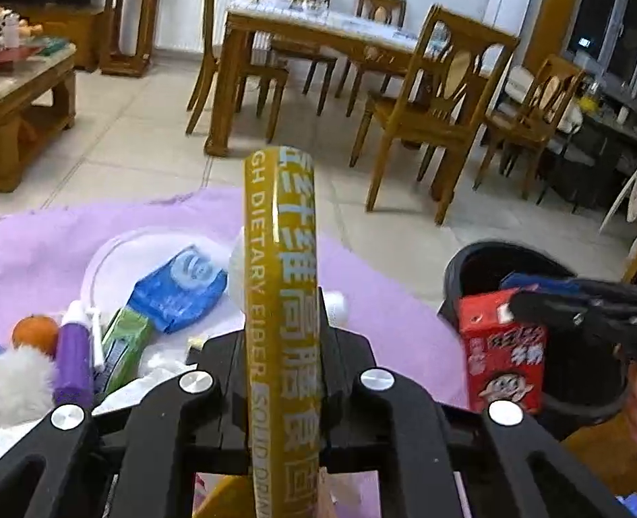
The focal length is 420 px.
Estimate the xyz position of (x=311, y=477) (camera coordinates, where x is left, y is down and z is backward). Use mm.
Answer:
(1, 41, -70)

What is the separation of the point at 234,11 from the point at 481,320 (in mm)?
1766

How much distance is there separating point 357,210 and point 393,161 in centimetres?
71.7

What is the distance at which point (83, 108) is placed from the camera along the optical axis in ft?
6.870

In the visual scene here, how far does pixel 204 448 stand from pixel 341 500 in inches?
7.71

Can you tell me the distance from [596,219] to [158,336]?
348.9 cm

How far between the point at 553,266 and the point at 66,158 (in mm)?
1943

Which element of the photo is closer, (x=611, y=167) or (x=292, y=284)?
(x=292, y=284)

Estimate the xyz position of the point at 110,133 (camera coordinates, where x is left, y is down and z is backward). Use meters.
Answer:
(1.092, -0.637, -1.930)

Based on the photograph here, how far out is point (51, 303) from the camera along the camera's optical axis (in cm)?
27.5

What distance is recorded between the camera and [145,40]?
2.628 m

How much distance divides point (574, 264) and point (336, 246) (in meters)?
2.275

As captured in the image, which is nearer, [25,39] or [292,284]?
[292,284]

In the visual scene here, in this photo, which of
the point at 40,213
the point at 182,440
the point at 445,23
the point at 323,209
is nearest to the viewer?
the point at 182,440

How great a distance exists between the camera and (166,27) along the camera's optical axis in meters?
2.860

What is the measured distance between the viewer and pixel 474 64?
150.7 centimetres

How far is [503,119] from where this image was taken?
259.4 centimetres

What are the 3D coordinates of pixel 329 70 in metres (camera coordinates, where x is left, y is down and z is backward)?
(-0.095, -1.312, -2.715)

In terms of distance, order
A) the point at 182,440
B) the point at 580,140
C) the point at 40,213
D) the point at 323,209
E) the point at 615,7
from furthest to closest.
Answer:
the point at 615,7 → the point at 580,140 → the point at 323,209 → the point at 40,213 → the point at 182,440

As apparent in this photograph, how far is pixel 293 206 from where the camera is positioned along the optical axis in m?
0.070

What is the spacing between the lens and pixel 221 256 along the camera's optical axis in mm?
368

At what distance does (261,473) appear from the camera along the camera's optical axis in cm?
6.8

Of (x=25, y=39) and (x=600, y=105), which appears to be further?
(x=600, y=105)
